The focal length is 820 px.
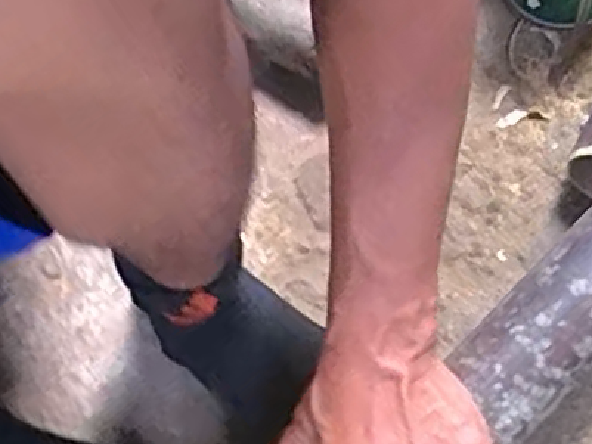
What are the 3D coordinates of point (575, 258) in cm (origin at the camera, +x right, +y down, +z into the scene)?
(16.8, 2.2, 47.8)

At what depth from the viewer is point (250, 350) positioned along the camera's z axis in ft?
1.83

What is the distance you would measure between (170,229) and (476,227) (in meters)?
0.32

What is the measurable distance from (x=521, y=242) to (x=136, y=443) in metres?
0.32

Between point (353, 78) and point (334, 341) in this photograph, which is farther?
point (334, 341)

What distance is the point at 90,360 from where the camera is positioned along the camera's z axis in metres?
0.62

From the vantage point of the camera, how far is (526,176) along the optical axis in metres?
0.64

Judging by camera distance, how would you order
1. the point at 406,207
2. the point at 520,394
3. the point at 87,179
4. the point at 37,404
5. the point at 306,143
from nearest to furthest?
the point at 87,179
the point at 406,207
the point at 520,394
the point at 37,404
the point at 306,143

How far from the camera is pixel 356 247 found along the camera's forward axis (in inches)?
16.13

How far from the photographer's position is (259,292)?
1.929ft

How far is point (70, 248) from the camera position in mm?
661

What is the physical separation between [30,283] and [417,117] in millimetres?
391

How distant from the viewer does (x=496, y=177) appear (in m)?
0.64

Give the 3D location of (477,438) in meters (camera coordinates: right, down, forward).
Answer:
(0.096, 0.115, 0.423)

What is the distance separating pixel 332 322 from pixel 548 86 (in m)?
0.35

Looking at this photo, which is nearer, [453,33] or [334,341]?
[453,33]

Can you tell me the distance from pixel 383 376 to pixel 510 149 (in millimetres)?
299

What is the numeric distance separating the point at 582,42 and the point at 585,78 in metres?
0.04

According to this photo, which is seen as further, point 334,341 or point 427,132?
point 334,341

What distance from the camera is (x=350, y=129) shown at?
1.289 ft

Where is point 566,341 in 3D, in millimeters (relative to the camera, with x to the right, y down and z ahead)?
(156, 69, 458)

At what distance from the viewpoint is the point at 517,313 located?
18.60 inches

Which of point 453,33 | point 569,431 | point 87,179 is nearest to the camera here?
point 87,179
